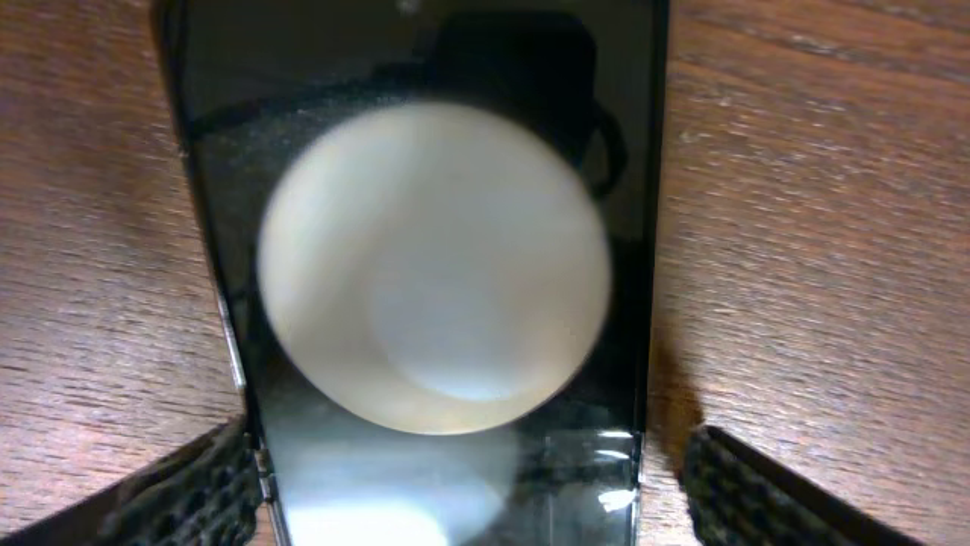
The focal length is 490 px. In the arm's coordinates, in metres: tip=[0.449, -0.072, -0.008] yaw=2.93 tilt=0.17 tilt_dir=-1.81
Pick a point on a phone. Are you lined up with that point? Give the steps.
Phone: pixel (281, 67)
Spot straight below the gripper: (481, 440)
Offset right in the image ~ -0.032 m
Offset up in the image ~ 0.069 m
Image right, in the arm's axes = (cos(yaw), sin(yaw)) = (cos(2.93), sin(2.93)) = (-0.978, 0.210)
Image up, in the arm's axes = (-sin(yaw), cos(yaw)) = (-0.210, -0.978)
Move = offset right * image right + offset up * image up = -0.032 * (-0.978, 0.210) + 0.069 * (-0.210, -0.978) = (0.017, -0.074) m
Target = tip + move = (0.449, -0.072) + (0.017, -0.074) = (0.466, -0.146) m
Distance to move = sqrt(0.017**2 + (-0.074)**2) = 0.076 m
Lined up (within 0.02 m)? 0.076 >= 0.02, so no
